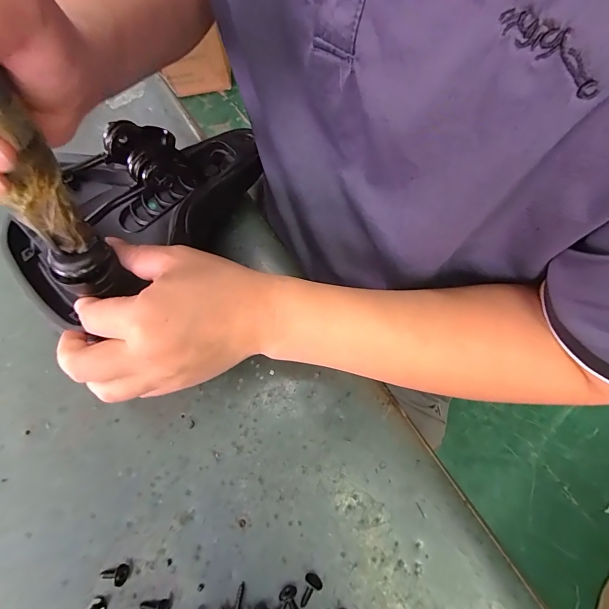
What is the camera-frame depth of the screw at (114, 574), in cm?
26.3
